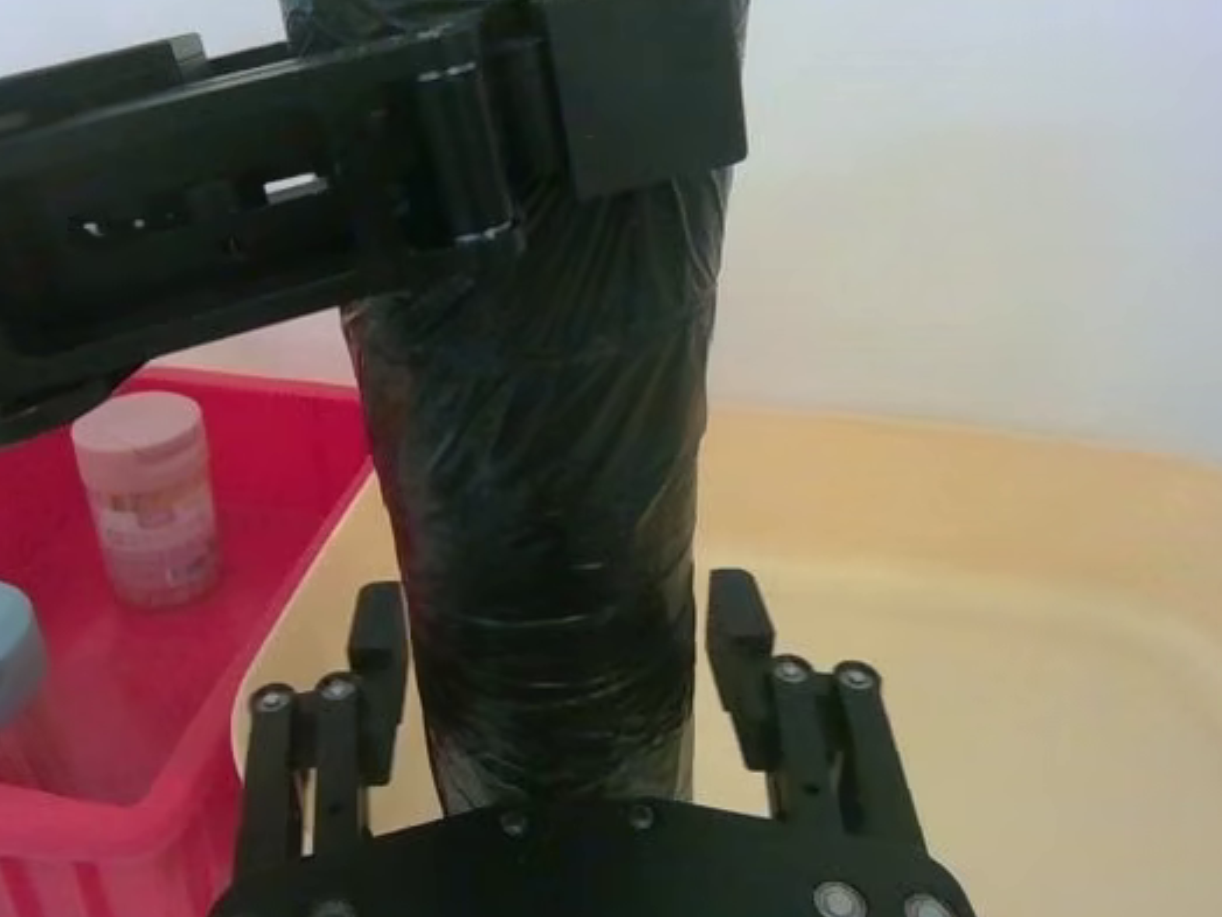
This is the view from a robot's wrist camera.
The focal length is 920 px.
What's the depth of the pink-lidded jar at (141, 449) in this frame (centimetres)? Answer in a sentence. Along the camera's viewing axis, the pink-lidded jar at (141, 449) is 35.1 cm out.
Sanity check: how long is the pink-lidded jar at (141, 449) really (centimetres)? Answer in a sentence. The real-world length of the pink-lidded jar at (141, 449) comes to approximately 9.0 cm.
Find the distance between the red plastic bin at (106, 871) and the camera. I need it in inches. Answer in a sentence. The range from the camera to the red plastic bin at (106, 871) is 9.0 in.
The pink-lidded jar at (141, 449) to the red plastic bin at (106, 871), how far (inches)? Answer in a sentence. The Euclidean distance from the pink-lidded jar at (141, 449) to the red plastic bin at (106, 871) measures 6.5 in.
